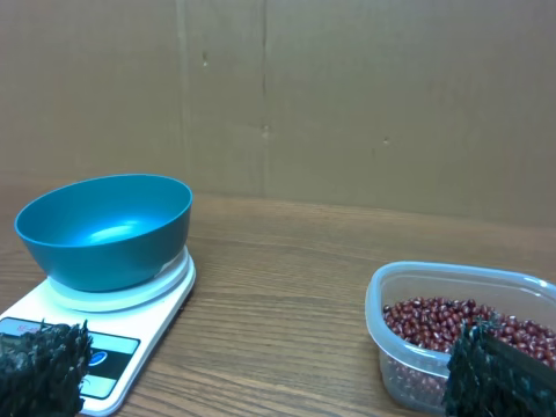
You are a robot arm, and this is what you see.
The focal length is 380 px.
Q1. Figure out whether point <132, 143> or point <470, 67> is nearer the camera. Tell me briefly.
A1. Point <470, 67>, it seems.

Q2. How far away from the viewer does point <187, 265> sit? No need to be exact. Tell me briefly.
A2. 40 cm or so.

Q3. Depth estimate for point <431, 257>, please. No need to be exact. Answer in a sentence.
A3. The camera is 48 cm from point <431, 257>.

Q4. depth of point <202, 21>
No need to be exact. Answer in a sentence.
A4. The depth is 57 cm.

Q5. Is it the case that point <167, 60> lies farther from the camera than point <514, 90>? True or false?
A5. true

